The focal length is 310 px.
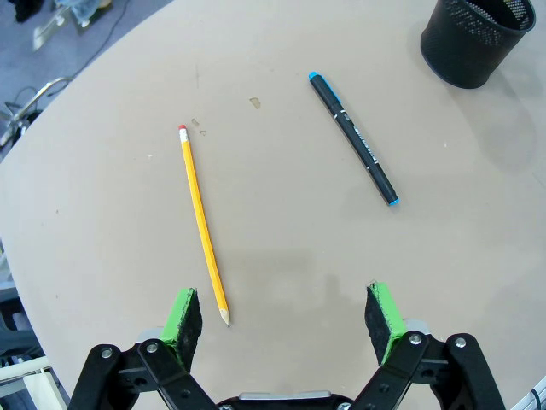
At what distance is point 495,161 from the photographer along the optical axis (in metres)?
0.228

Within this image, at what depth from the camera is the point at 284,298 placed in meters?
0.244

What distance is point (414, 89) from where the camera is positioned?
246 mm

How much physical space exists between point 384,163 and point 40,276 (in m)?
0.385

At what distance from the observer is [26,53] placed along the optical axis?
4.453 feet

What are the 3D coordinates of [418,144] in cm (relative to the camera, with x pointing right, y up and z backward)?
(12.5, 5.5, -24.1)

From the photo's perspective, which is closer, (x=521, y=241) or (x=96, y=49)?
(x=521, y=241)

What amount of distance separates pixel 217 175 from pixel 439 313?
0.224m

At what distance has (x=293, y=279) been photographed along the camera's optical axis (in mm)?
244

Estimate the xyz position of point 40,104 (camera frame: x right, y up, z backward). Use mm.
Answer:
(-1232, 555, -1244)

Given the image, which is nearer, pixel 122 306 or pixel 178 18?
pixel 122 306

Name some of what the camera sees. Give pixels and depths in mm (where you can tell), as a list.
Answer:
- black mesh pen holder (473,38)
- yellow pencil (203,225): 255 mm

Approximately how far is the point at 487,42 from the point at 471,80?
63 mm

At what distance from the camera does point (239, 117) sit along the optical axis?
266mm

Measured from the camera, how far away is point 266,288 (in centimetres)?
24.7

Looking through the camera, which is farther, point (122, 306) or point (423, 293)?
point (122, 306)

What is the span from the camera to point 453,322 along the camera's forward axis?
220 millimetres

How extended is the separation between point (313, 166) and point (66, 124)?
0.288 meters
